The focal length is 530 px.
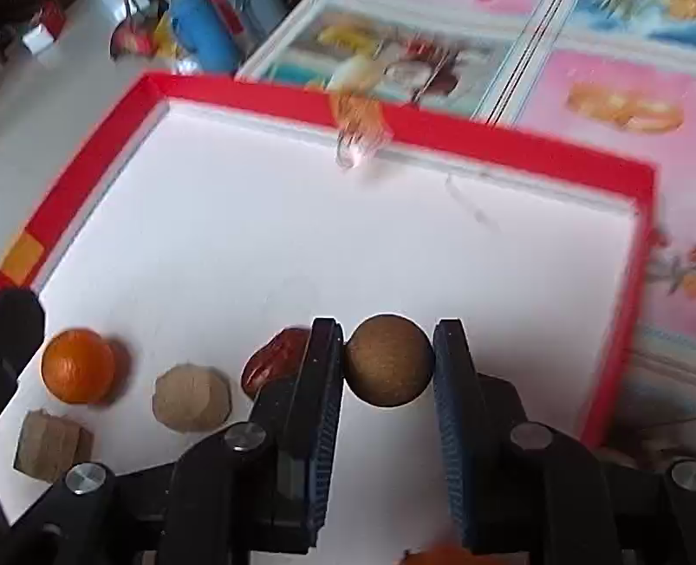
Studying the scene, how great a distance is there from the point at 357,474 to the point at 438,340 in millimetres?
73

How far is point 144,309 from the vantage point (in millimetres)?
226

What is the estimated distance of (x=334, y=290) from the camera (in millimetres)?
203

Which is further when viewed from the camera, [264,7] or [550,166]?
[264,7]

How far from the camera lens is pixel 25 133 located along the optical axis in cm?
207.0

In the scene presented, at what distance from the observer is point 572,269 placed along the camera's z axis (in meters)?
0.178

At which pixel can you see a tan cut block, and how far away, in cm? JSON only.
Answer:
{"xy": [53, 444], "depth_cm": 18.4}

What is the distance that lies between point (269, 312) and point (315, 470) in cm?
12.9

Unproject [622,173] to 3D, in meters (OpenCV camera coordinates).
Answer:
(0.096, -0.036, 0.166)

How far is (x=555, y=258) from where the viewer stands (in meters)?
0.182

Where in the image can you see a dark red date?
[276,362]

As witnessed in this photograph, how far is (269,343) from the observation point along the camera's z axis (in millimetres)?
186

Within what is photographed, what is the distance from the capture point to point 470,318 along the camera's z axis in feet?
0.598

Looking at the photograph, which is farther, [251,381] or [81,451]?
[81,451]

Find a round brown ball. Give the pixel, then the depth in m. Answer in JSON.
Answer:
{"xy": [389, 358], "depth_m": 0.114}

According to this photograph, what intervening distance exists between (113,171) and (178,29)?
1461mm

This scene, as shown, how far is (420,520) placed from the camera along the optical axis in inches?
6.09

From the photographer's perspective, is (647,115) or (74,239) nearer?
(647,115)

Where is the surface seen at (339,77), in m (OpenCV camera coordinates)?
(-0.006, -0.109, 0.270)

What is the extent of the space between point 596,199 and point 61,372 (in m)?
0.217
